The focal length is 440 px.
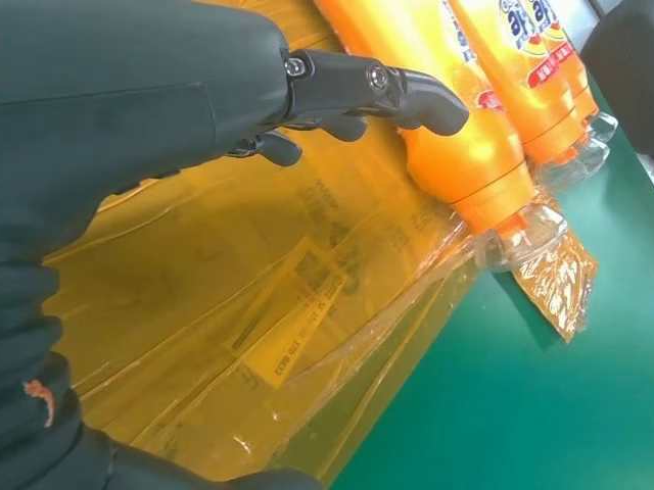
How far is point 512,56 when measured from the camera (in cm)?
35.1

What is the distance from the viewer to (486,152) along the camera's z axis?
0.942ft

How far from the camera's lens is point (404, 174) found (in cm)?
32.2

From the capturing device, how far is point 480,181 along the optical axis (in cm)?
29.2

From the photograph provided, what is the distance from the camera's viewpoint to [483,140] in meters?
0.287

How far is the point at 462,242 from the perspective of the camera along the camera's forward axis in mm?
334
